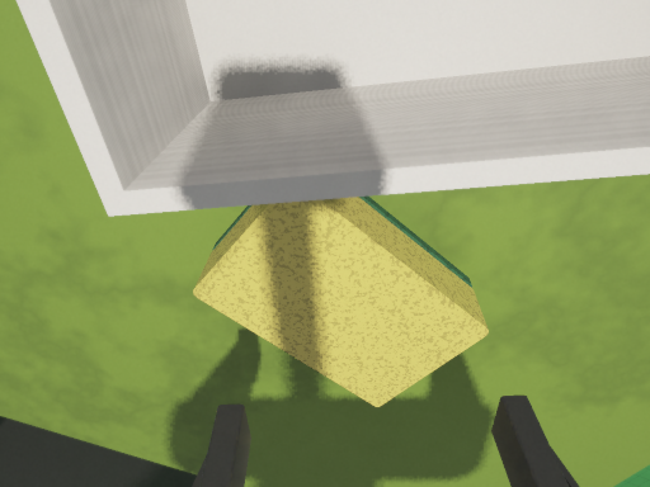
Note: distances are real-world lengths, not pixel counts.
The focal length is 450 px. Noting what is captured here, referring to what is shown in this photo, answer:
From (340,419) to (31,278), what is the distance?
0.516ft

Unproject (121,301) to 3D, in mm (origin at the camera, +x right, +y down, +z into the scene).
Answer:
(-88, 25, 192)

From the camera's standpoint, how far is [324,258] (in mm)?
136

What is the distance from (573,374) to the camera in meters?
0.203

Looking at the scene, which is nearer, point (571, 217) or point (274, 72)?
point (274, 72)

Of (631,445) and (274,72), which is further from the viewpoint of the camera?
(631,445)

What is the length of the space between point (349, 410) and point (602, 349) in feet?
0.389

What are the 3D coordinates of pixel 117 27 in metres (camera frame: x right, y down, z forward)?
(-0.041, -0.043, 0.088)

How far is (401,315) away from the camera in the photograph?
14.7cm

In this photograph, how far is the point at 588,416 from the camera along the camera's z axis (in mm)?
218

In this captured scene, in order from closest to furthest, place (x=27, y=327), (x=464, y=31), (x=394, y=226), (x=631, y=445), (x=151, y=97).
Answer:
1. (x=151, y=97)
2. (x=464, y=31)
3. (x=394, y=226)
4. (x=27, y=327)
5. (x=631, y=445)

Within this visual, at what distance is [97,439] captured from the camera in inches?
9.79

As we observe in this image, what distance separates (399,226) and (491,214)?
34 millimetres

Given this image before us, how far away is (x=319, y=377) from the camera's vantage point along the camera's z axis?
0.212 m

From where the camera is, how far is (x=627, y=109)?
3.67 inches

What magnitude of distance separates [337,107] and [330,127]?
0.017 m

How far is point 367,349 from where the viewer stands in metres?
0.156
